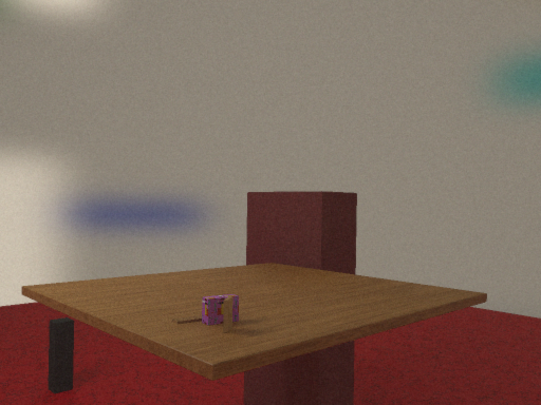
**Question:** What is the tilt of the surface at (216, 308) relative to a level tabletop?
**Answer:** 90 degrees

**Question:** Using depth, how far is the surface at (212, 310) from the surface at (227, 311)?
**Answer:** 8.5 centimetres

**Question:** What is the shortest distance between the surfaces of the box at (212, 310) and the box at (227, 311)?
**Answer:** 4.4 centimetres

